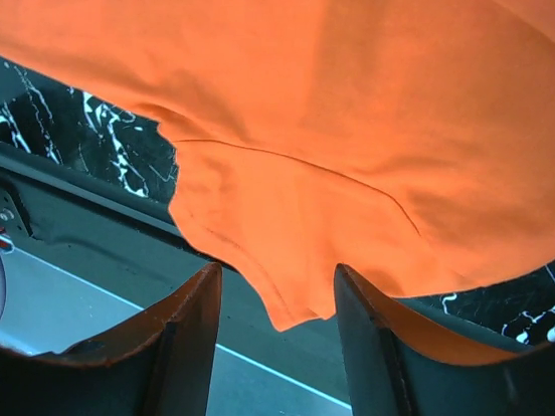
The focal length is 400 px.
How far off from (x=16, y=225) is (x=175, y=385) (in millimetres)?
439

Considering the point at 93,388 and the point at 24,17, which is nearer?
the point at 93,388

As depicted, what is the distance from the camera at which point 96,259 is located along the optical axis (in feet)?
1.353

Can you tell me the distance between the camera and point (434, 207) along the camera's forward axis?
0.200 metres

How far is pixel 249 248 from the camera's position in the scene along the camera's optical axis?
0.957 ft

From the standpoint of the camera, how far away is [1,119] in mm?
344

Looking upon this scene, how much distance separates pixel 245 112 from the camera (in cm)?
22.1

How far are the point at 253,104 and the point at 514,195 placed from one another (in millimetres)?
136

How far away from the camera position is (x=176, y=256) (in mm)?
348

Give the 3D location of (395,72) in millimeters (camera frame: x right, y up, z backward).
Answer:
(54, 62, -181)

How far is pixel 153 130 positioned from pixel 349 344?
21.1 cm

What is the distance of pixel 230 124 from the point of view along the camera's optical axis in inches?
8.97

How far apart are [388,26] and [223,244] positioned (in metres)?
0.185

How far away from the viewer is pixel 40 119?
0.320 meters

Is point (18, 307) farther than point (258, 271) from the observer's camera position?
Yes

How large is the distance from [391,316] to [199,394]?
0.057m

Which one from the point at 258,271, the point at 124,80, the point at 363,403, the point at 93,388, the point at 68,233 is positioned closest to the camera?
the point at 93,388

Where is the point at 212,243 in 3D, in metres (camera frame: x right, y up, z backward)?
(-0.048, -0.027, -0.294)

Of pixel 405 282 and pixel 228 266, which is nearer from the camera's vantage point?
pixel 405 282

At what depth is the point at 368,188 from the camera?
21.7 centimetres

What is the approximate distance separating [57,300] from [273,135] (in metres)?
0.459

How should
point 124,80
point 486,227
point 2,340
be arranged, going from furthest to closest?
point 2,340 > point 124,80 > point 486,227

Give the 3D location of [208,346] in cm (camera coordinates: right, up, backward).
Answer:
(-2.1, -4.3, -12.1)
